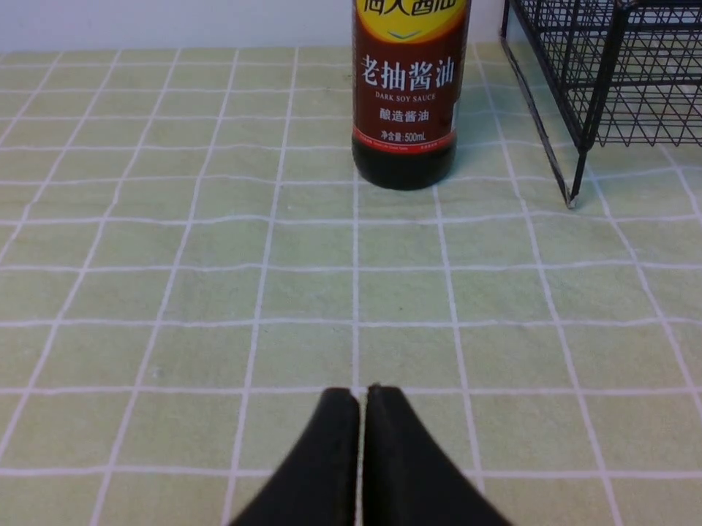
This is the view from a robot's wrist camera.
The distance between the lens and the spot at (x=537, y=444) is 27.4 centimetres.
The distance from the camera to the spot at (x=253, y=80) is 51.0 centimetres.
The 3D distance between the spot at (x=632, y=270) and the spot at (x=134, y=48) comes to 42.8 centimetres.
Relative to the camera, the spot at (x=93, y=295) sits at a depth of 34.0 centimetres.
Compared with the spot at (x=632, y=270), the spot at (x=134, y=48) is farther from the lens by 20.5 centimetres.
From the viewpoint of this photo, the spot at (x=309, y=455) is 8.9 centimetres away.
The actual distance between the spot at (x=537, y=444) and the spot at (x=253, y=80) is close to 35.4 centimetres.
